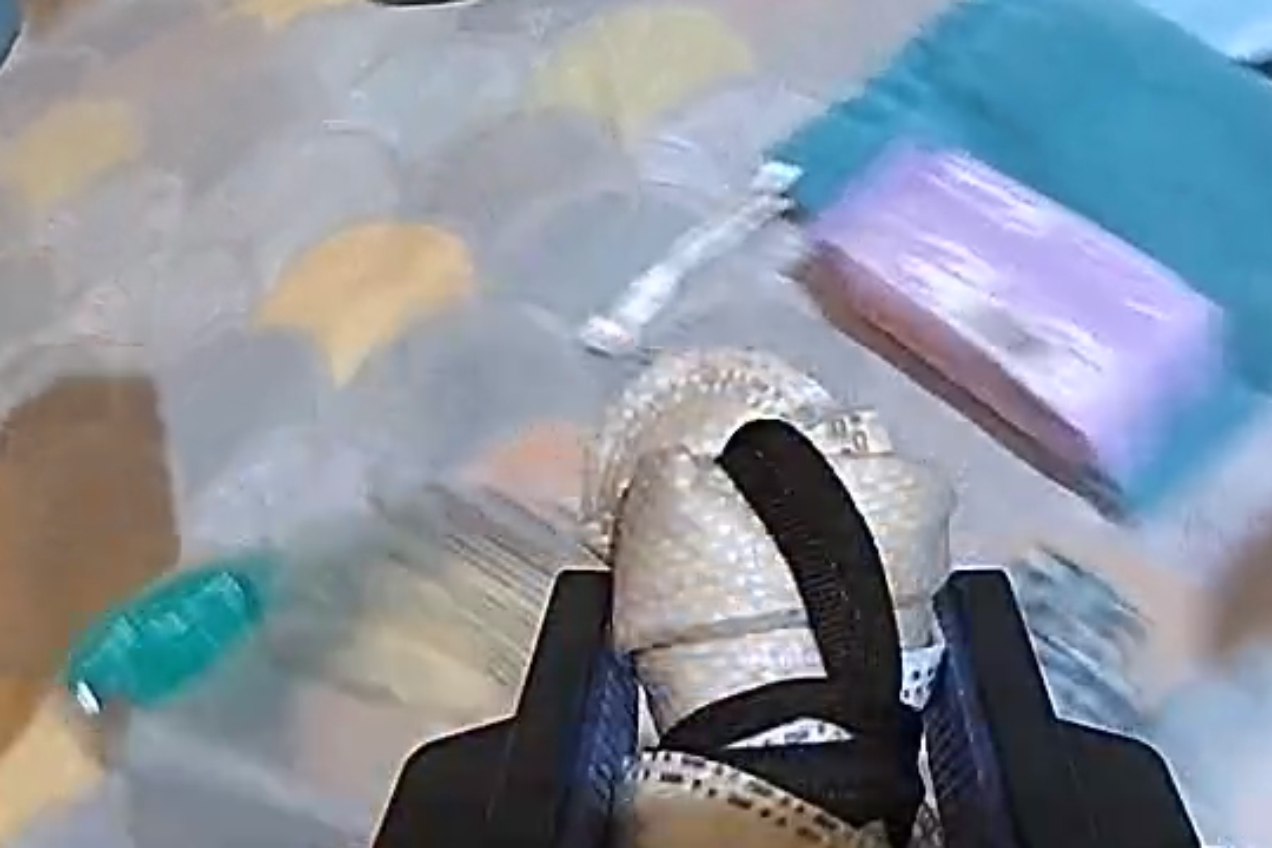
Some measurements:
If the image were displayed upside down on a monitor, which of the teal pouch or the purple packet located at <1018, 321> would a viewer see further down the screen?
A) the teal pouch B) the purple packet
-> A
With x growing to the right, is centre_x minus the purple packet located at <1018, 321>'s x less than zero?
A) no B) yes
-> B
